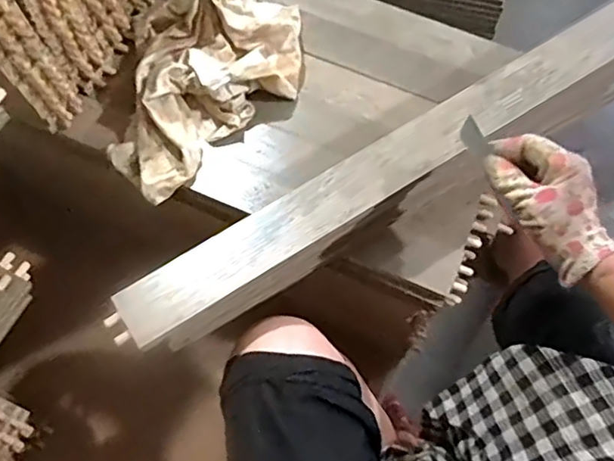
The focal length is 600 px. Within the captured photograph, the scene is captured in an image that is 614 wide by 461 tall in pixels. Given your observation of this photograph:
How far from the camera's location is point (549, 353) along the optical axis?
573mm

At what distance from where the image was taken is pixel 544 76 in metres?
0.616

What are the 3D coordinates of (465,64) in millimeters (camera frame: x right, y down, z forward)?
(186, -194, 715)

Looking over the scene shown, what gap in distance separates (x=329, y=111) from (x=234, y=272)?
0.869ft

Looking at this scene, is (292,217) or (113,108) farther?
(113,108)

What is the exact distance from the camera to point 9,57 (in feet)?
1.863

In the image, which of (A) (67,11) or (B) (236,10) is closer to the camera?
(A) (67,11)

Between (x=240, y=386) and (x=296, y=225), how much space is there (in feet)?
0.507

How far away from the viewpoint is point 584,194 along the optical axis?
471 millimetres

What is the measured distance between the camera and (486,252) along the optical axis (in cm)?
95.2

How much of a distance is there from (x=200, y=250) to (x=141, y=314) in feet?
0.271

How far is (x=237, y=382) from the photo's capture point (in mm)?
527

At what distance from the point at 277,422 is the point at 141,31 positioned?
470 millimetres

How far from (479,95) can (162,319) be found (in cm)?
37.9

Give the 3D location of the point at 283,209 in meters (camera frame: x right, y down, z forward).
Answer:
(-0.023, -0.020, 0.564)

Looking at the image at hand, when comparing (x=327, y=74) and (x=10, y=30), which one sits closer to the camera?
(x=10, y=30)

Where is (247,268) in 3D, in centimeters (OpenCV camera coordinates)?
(-5.3, 3.4, 53.0)

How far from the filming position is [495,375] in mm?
605

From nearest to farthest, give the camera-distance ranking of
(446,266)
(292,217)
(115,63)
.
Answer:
(292,217) → (446,266) → (115,63)

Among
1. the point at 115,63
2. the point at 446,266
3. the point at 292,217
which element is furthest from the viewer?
the point at 115,63

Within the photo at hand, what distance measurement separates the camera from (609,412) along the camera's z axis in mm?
529

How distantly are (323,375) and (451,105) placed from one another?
11.60 inches

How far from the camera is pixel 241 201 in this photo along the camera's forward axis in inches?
25.88
